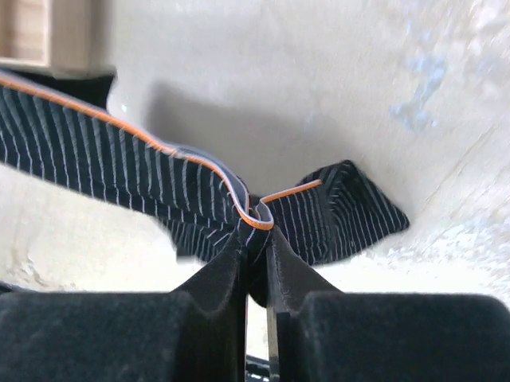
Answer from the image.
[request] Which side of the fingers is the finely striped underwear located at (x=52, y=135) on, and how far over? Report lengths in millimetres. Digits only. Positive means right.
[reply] -92
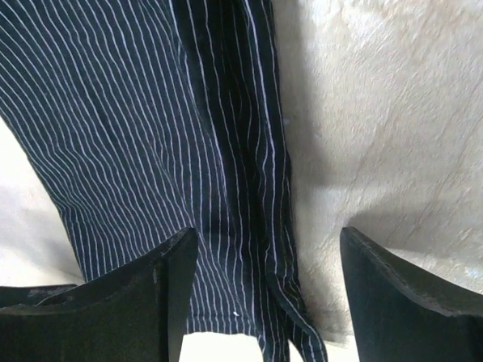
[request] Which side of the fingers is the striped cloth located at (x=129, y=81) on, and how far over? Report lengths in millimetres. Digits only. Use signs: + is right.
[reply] -59
